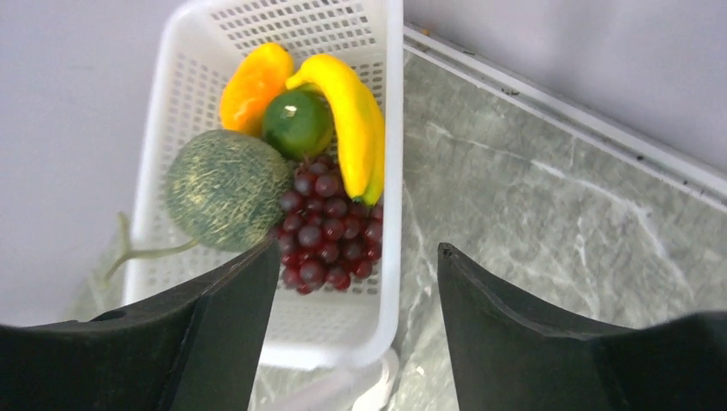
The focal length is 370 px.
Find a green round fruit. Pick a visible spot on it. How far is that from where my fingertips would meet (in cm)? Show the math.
Where the fingertips would meet: at (355, 250), depth ≈ 14.9 cm
Green round fruit: at (297, 124), depth ≈ 36.8 cm
Forward = object depth - fingertip depth = 36.8 - 14.9 = 21.9 cm
Right of the fingertips ≈ -6.7 cm
Down from the fingertips ≈ -9.7 cm
Distance = √(forward² + right² + down²) = √(21.9² + (-6.7)² + (-9.7)²) = 24.9 cm
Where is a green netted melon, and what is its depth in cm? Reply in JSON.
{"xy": [224, 188], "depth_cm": 31.5}
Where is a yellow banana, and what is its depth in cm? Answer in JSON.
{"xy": [355, 128], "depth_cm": 33.3}
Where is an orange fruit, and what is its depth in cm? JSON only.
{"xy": [252, 86], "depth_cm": 39.9}
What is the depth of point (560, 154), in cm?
34.0
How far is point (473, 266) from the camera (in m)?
0.11
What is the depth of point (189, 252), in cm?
38.0
